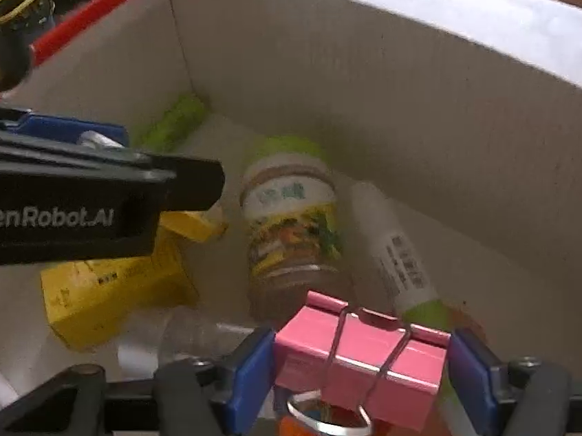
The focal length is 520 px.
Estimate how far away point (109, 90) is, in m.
0.242
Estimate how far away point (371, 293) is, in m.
0.212
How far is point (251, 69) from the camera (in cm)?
26.1
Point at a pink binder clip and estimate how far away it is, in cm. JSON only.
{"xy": [360, 362], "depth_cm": 13.7}
